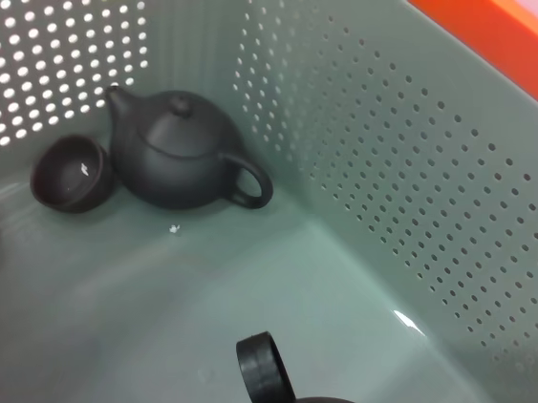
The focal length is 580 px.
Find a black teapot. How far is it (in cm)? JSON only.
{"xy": [178, 155], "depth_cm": 35.9}
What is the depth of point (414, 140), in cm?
30.0
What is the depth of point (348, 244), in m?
0.39
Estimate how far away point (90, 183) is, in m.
0.36
